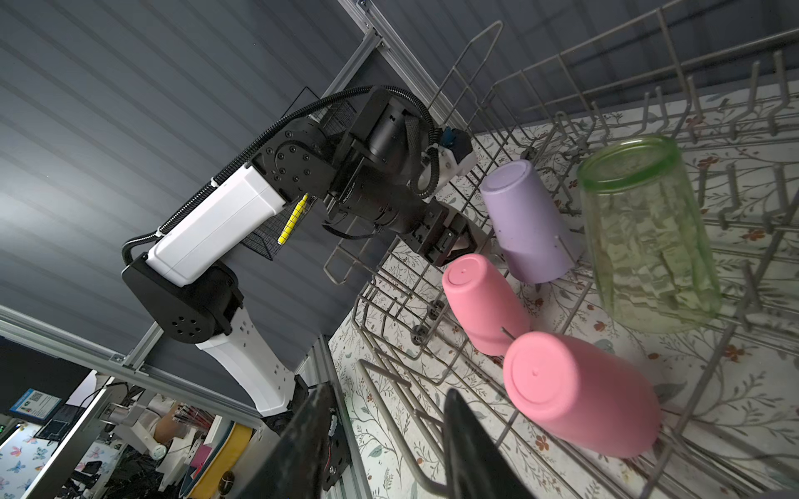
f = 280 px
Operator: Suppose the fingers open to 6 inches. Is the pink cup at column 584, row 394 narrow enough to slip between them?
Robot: yes
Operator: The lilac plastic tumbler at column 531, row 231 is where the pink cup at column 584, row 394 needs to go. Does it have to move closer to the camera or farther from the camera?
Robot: farther
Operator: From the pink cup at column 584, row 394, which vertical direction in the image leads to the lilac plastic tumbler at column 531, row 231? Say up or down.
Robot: up
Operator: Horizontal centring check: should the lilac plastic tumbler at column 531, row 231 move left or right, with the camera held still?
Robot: left
